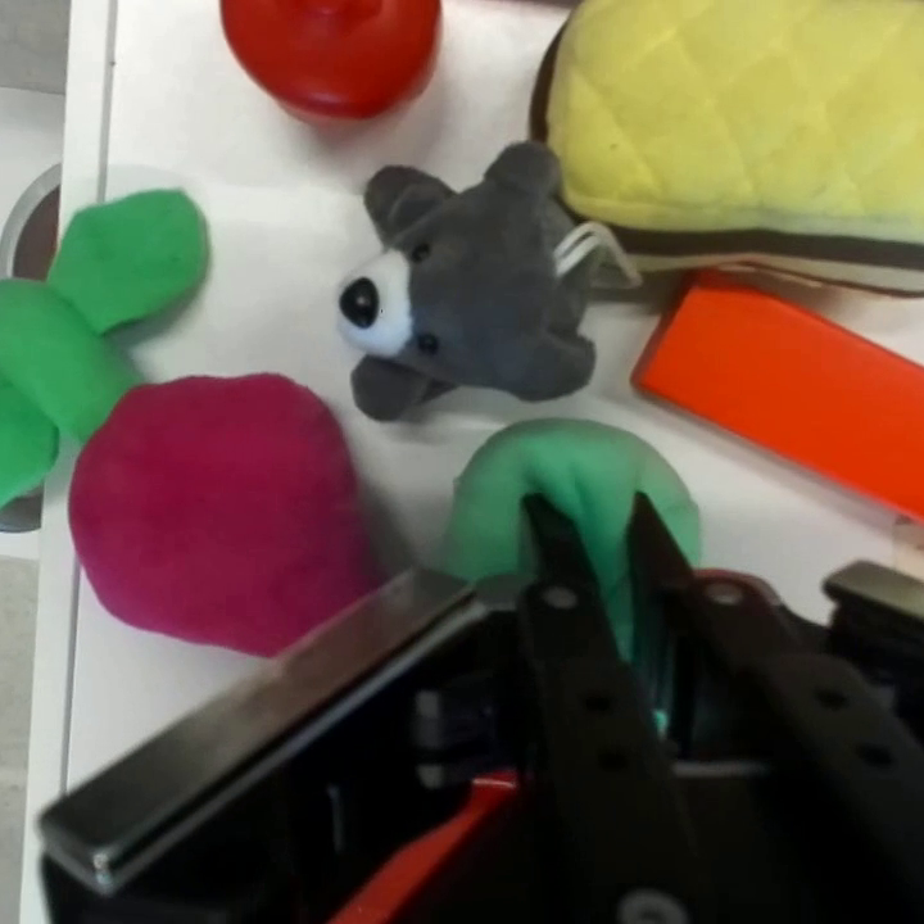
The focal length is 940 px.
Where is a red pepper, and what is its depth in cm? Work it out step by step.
Position in the image: (335, 46)
Edges: (238, 62), (435, 62)
Size in pixels = 435 - 238 = 197 px
Physical size ≈ 3.5 cm
Distance from the camera = focal length · physical size / size in pixels = 940 · 3.5 / 197 = 16.7 cm
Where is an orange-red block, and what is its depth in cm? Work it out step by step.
Position in the image: (868, 417)
Edges: (836, 483), (897, 354)
Size in pixels = √((897 - 836)² + (483 - 354)²) = 143 px
Physical size ≈ 2.9 cm
Distance from the camera = focal length · physical size / size in pixels = 940 · 2.9 / 143 = 19.1 cm
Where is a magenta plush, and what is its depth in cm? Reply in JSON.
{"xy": [227, 515], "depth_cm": 18.3}
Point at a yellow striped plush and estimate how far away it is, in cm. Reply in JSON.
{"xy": [797, 122], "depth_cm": 15.6}
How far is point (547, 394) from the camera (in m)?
0.167
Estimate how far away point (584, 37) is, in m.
0.164
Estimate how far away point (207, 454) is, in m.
0.184
